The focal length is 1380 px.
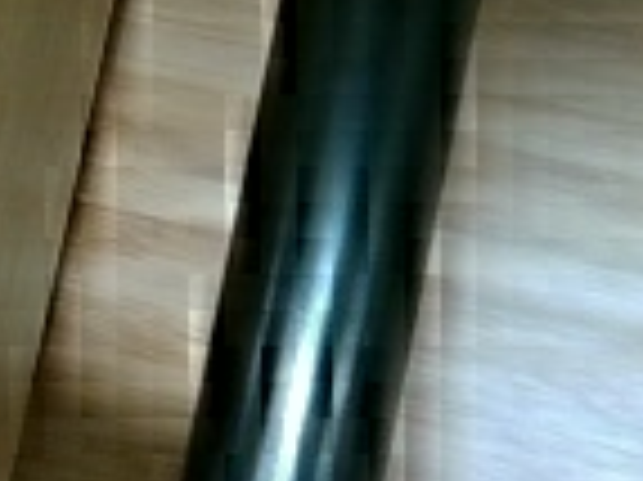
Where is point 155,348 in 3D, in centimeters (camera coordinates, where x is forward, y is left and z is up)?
(21.1, 2.5, -1.6)

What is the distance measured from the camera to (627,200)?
0.678 ft

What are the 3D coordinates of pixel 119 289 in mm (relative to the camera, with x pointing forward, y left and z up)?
(212, 30, -7)

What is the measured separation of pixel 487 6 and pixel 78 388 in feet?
0.276

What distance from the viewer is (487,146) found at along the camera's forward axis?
0.208 m

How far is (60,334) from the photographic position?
0.213 metres

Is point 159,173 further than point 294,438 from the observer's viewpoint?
Yes

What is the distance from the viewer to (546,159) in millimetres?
208

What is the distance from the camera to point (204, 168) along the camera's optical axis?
0.210 meters

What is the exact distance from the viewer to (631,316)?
0.207 m

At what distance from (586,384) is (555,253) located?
0.065ft

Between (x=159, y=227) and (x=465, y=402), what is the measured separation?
5.3 centimetres

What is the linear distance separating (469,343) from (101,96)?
0.067 m

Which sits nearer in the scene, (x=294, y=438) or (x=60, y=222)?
(x=294, y=438)

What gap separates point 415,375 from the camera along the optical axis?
0.211 meters

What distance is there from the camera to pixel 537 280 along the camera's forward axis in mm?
209
